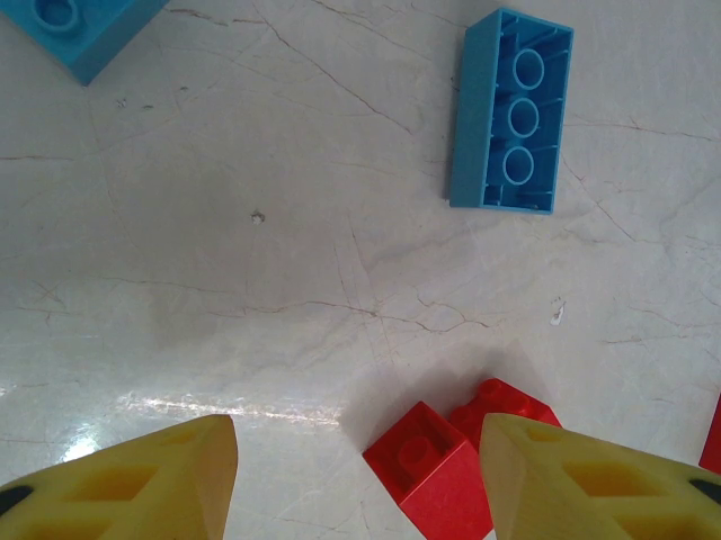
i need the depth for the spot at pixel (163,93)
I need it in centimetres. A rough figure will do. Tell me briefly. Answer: In this image, the depth of the spot at pixel (163,93) is roughly 13 cm.
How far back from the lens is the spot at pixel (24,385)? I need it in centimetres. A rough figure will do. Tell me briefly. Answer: Looking through the camera, the spot at pixel (24,385) is about 13 cm away.
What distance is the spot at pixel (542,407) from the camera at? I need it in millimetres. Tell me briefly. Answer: The camera sees the spot at pixel (542,407) at a depth of 160 mm.
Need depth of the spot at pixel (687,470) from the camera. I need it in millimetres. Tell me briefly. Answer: The depth of the spot at pixel (687,470) is 65 mm.
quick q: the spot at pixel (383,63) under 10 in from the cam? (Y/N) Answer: Y
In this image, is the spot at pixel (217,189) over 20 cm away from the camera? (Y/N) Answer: N
